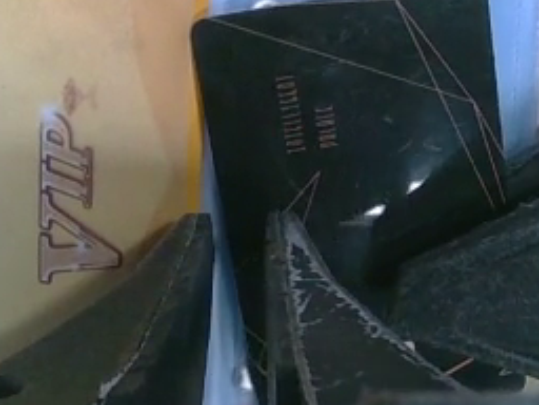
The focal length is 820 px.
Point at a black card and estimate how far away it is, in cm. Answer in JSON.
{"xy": [348, 108], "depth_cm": 15.1}
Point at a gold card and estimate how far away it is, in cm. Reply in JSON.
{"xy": [49, 119], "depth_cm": 13.2}
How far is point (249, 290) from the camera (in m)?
0.15
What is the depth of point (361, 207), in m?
0.15
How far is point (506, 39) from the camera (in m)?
0.18
